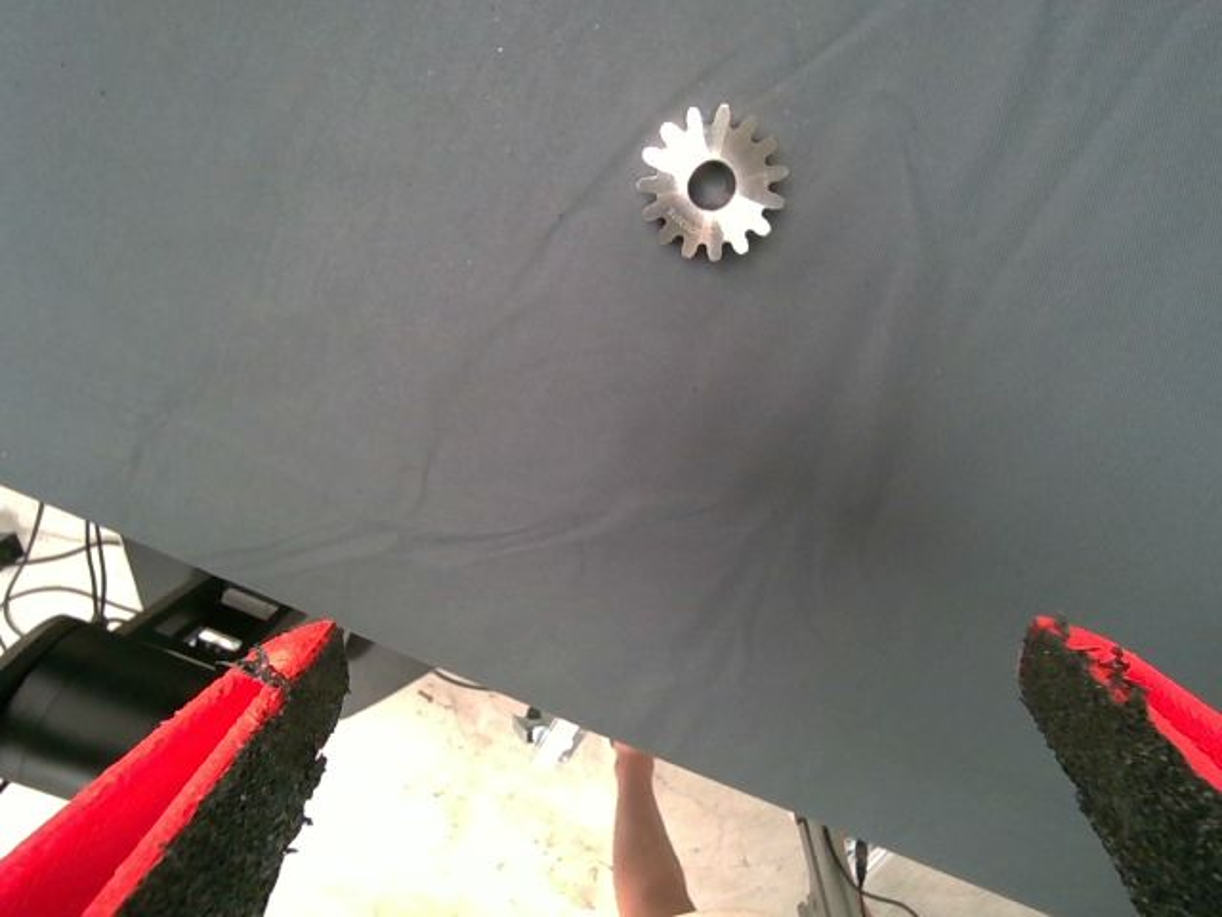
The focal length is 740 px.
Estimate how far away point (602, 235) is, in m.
0.288
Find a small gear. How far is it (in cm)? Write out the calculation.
Position in the image: (707, 153)
Opposite edges: (679, 236), (749, 117)
Apparent size = √((749 − 679)² + (236 − 117)²) = 138 px
Real size ≈ 4.8 cm
Depth = focal length × real size / apparent size = 740 × 4.8 / 138 = 25.7 cm
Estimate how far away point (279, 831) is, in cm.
8.1
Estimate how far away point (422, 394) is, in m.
0.314
